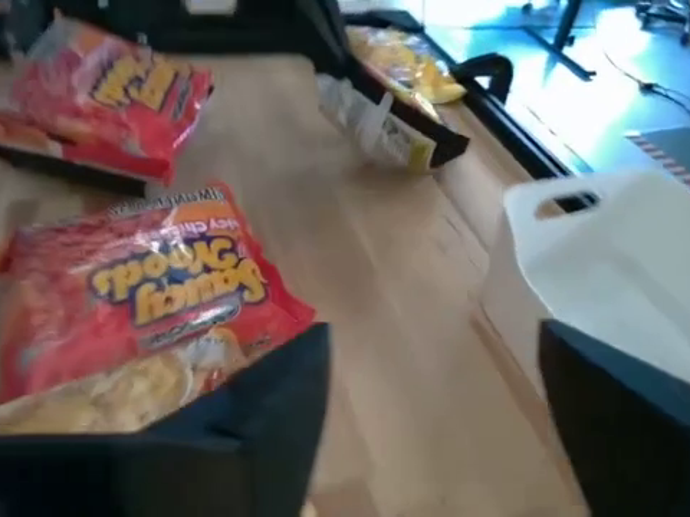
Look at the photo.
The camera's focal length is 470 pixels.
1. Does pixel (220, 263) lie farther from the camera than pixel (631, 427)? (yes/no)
Yes.
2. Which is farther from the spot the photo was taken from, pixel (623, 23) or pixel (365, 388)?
Pixel (623, 23).
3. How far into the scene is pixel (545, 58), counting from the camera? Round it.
About 2.84 m.
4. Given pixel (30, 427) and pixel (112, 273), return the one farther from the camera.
Pixel (112, 273).
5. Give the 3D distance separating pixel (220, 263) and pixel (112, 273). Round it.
About 0.05 m.
